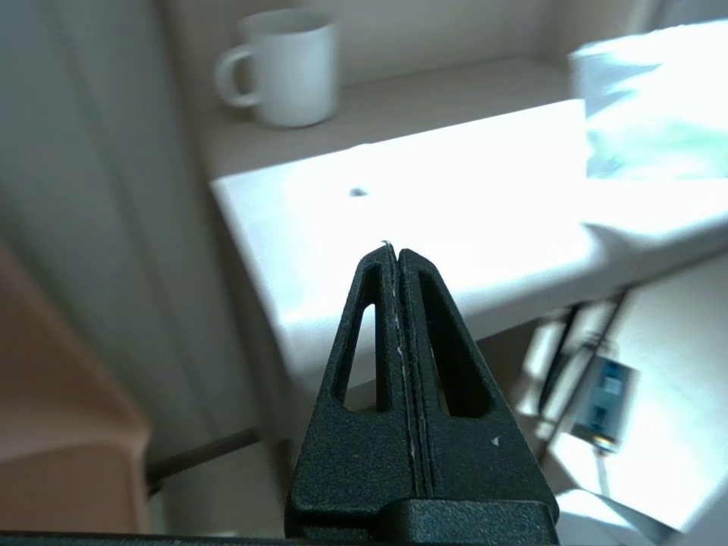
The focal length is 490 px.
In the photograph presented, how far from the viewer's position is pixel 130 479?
1.800 feet

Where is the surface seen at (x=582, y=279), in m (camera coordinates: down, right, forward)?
(0.005, 0.168, 0.384)

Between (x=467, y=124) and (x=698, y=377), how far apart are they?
113.5cm

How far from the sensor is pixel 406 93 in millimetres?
554

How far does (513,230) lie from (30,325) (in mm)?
465

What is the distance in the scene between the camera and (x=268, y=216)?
0.388 meters

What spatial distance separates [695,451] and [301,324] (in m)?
1.210

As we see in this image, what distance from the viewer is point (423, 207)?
39.9 cm

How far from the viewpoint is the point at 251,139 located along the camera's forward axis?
483 millimetres

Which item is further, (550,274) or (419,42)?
(419,42)

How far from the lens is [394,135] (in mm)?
485

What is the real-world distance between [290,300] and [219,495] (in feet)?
2.621

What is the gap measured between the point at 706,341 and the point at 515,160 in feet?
3.896

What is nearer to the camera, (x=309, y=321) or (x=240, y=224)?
(x=309, y=321)

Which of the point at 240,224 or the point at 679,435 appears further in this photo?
the point at 679,435

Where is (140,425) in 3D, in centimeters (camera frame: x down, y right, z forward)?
(18.6, -27.2, 59.0)

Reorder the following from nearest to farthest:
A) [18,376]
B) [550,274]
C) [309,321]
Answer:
[309,321], [550,274], [18,376]

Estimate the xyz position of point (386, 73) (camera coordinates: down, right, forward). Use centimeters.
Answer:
(-23.7, 2.6, 59.4)

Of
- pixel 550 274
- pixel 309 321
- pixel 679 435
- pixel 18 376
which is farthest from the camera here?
pixel 679 435

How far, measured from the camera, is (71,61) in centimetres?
47.7

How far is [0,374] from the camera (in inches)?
19.76

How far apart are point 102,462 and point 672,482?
3.748 ft

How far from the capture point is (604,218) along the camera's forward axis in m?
0.390
